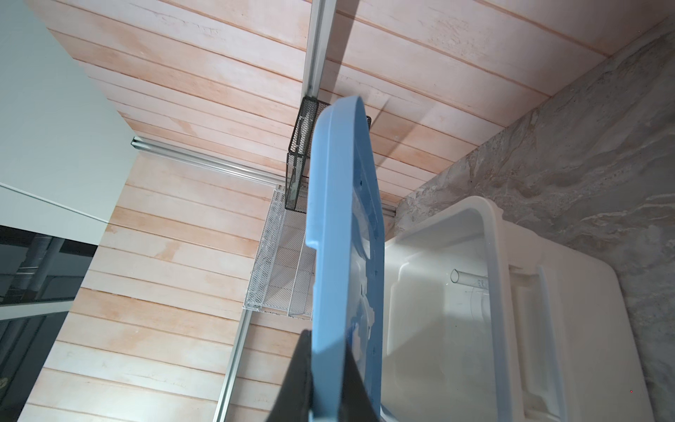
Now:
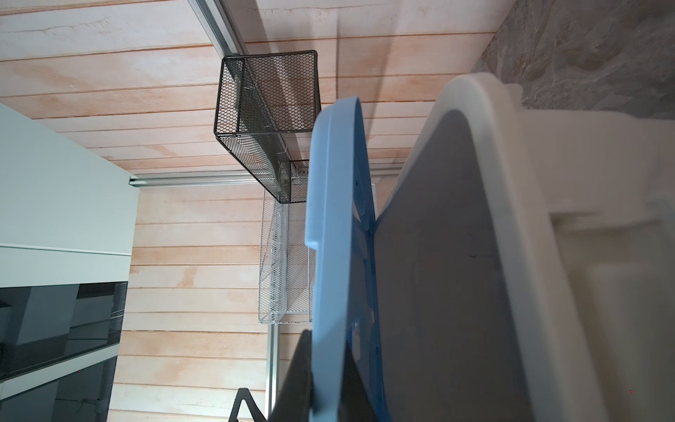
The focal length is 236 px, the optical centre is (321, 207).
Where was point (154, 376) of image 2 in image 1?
[106, 341]
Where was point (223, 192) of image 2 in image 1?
[225, 181]
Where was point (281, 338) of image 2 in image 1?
[249, 328]
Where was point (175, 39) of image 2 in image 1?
[263, 63]
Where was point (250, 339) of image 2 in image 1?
[219, 323]
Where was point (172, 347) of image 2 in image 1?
[134, 315]
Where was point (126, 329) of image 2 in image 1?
[85, 287]
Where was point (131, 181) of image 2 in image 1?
[133, 142]
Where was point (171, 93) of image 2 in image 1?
[230, 92]
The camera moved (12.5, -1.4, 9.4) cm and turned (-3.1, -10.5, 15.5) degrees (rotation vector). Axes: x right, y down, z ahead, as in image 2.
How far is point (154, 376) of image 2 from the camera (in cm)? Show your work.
In image 1: (106, 341)
Lens distortion: small, but non-square pixels can throw off triangulation
Depth by eye ≈ 70.1 cm
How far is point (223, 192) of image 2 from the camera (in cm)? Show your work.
In image 1: (225, 181)
Lens distortion: small
Corrected for the turn = (225, 181) rotated by (3.1, 10.5, -15.5) degrees = (267, 190)
Disparity in x = 267 − 223 = 44 px
Pixels from centre = 267 − 321 = -54 px
Depth = (focal length × move right − pixels from centre × move ahead) / disparity = (236 × 12.5 − (-54) × 9.4) / 44 = (2950 − (-507.6)) / 44 = 3457.6 / 44 = 78.6 cm
